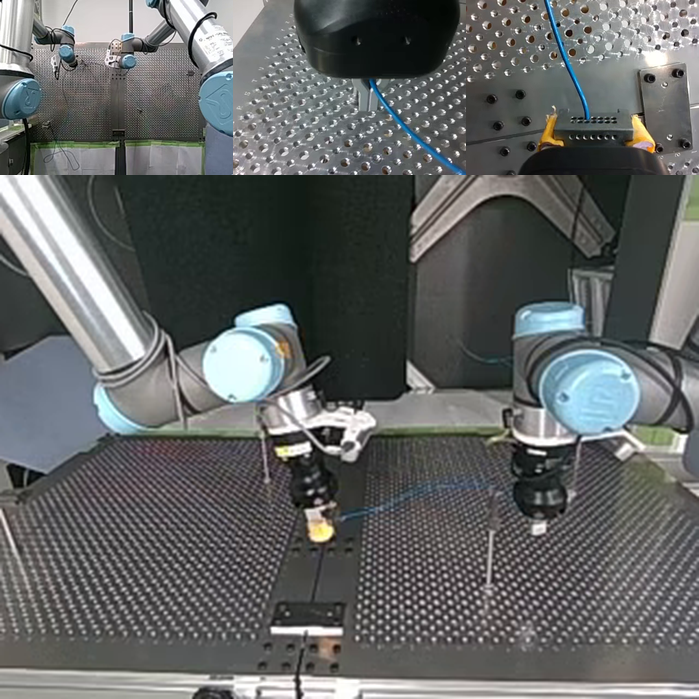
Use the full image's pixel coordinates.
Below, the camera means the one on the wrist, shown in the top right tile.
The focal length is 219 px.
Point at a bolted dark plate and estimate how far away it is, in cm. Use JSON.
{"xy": [663, 106], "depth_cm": 24.2}
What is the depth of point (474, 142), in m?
0.245
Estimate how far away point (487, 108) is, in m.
0.239
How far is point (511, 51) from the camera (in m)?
0.229
